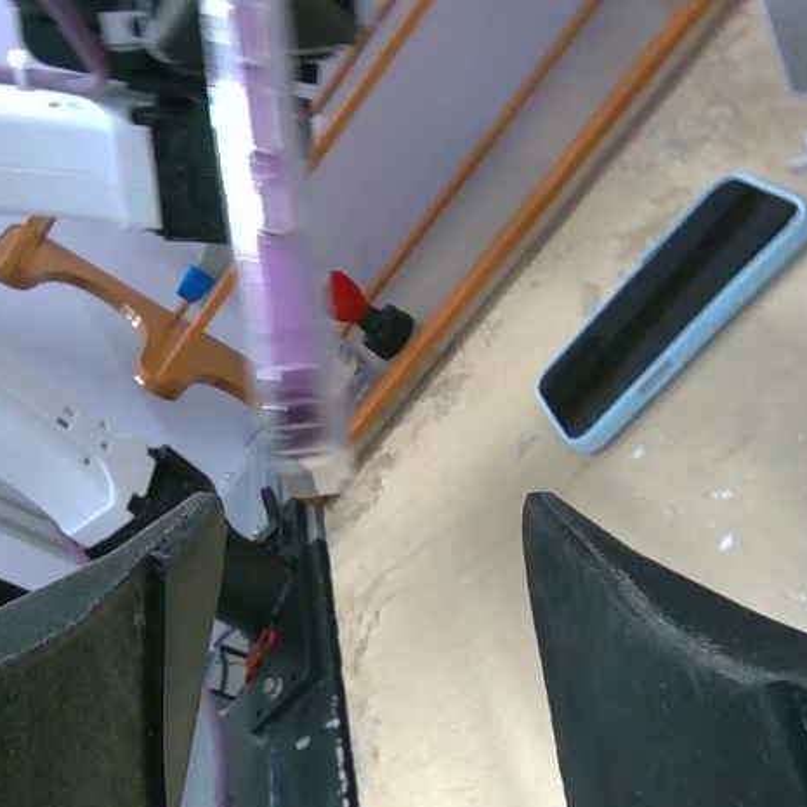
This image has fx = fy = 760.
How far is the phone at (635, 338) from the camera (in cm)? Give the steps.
Real size ~ 15.0 cm
Edges: (552, 422), (783, 191)
Apparent size = sqrt((783 - 552)**2 + (422 - 191)**2) = 327 px
Depth = focal length * real size / apparent size = 760 * 15.0 / 327 = 34.9 cm
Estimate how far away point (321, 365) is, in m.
0.103
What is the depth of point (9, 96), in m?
0.319
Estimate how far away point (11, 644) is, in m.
0.074
